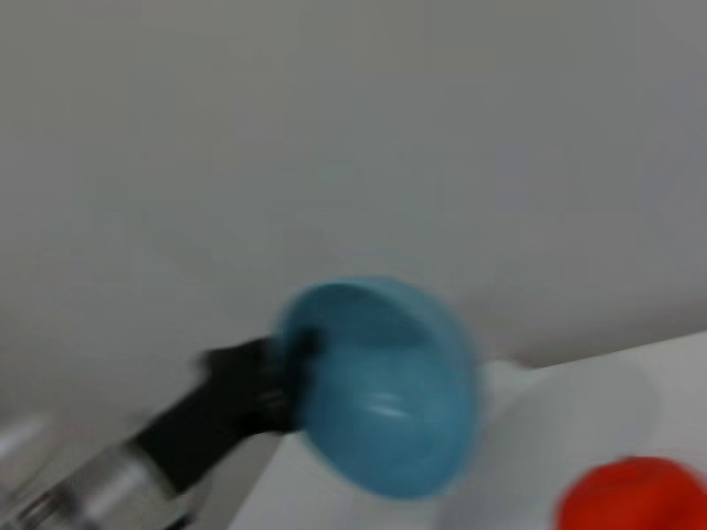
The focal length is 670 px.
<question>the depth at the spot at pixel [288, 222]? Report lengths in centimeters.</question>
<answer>58.1</answer>
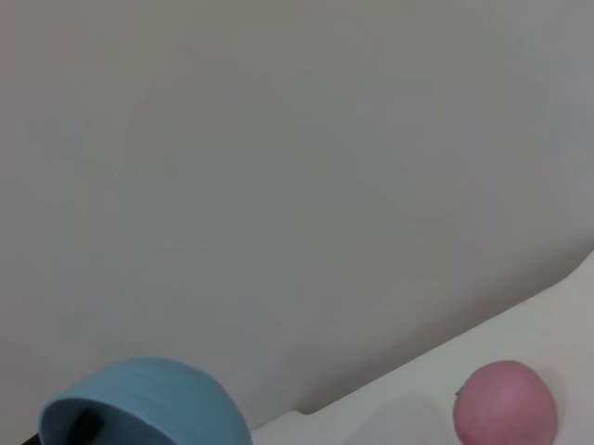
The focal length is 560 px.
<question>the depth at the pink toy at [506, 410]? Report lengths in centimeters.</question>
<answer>32.3</answer>
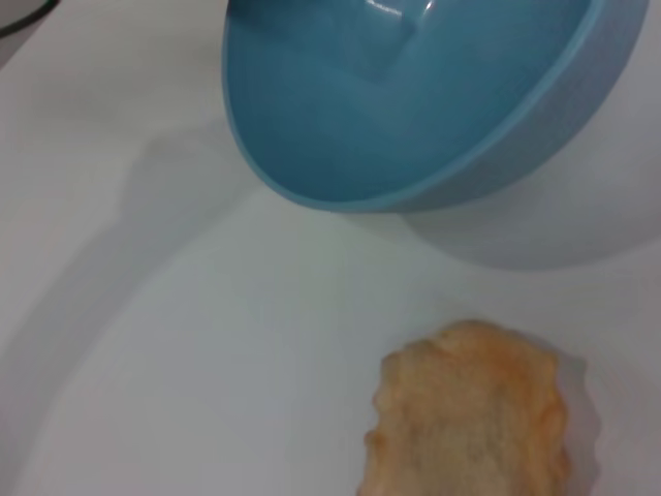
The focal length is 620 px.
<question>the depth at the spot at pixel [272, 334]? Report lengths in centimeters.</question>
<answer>26.3</answer>
